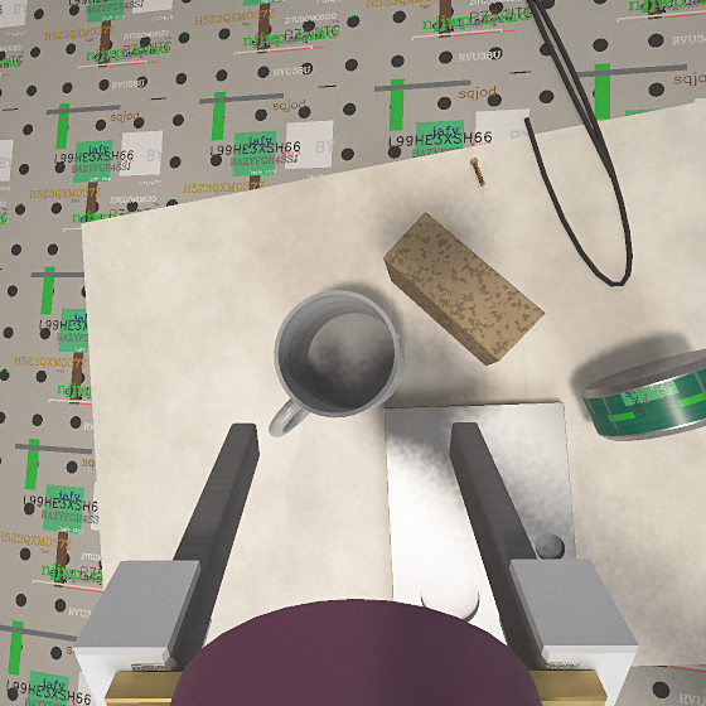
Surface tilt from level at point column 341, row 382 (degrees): 0
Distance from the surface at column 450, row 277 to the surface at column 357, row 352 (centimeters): 11
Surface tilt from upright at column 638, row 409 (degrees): 50
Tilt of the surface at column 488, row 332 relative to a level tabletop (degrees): 0
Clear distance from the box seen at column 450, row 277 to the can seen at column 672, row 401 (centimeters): 6
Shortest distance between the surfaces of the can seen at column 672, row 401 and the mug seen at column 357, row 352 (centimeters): 12
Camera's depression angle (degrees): 80
